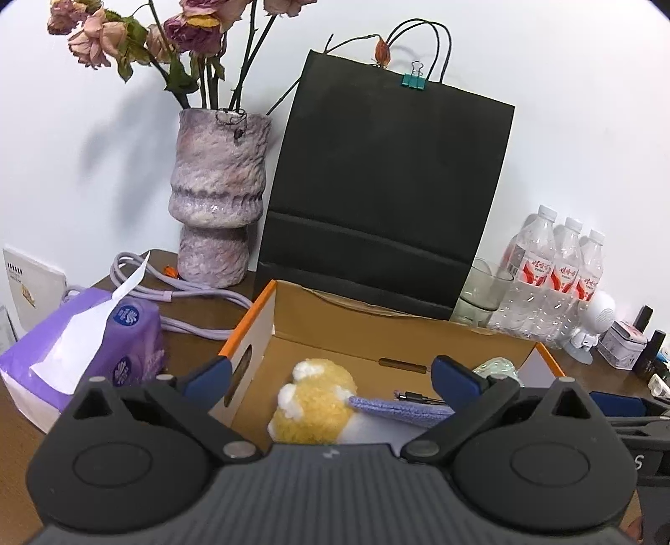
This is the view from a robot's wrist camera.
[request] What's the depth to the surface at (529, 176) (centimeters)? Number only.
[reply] 40.8
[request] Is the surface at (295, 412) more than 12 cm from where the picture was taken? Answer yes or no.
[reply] Yes
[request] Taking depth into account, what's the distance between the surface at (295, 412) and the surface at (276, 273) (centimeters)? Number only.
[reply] 22.2
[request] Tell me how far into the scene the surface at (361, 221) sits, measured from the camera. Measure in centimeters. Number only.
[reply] 35.9
